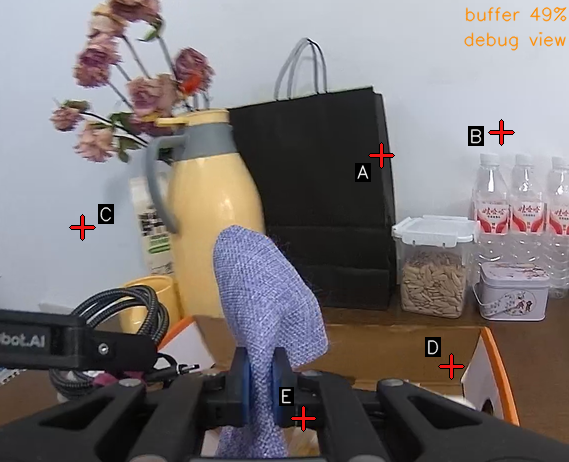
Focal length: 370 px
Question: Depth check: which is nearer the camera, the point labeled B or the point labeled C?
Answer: The point labeled B.

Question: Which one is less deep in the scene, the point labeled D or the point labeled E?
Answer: The point labeled E.

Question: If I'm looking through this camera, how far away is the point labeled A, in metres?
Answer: About 0.505 metres.

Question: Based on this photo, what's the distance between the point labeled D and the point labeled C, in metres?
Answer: About 0.986 metres.

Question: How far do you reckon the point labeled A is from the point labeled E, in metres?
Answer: About 0.465 metres.

